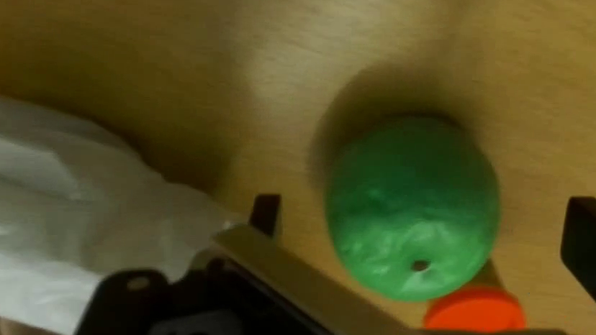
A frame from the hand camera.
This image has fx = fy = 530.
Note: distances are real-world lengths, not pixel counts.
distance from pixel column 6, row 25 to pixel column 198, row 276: 17 centimetres
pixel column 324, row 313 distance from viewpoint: 9 centimetres
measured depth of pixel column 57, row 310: 18 centimetres
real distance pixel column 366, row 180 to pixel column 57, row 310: 12 centimetres
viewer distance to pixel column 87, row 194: 20 centimetres
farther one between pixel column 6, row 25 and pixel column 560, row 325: Pixel column 560, row 325
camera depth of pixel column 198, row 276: 12 centimetres
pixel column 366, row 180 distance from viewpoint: 21 centimetres
